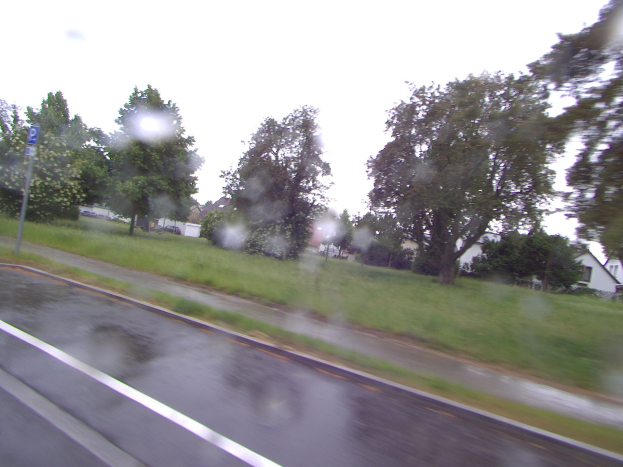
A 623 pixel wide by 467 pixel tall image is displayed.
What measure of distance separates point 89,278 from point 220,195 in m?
17.5

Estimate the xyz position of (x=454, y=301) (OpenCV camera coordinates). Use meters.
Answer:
(5.34, 2.43, 14.15)

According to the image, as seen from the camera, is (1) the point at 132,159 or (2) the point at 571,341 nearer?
(2) the point at 571,341

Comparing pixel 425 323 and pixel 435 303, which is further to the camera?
pixel 435 303

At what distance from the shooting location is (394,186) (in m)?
20.0

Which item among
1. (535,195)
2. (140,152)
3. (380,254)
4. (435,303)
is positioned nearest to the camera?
(435,303)

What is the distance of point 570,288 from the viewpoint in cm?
3255

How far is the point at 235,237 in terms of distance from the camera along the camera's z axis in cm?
3120

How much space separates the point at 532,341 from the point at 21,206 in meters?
24.5

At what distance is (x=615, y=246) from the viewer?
20.8ft

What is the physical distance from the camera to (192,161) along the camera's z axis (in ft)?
82.0

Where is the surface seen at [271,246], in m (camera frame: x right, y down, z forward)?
(-2.63, 0.87, 25.71)

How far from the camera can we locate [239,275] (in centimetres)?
1126

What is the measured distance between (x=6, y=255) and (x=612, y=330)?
18.0 meters

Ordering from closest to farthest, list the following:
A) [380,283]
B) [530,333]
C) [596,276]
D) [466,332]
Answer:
1. [466,332]
2. [530,333]
3. [380,283]
4. [596,276]

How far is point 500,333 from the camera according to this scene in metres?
8.61

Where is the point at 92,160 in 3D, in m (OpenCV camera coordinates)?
(-13.03, -4.17, 23.41)

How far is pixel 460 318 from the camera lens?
10647mm

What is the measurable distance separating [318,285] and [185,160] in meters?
16.0

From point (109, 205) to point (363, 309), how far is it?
63.3ft

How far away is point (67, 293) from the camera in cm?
716

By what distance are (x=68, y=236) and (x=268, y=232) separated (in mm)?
12393
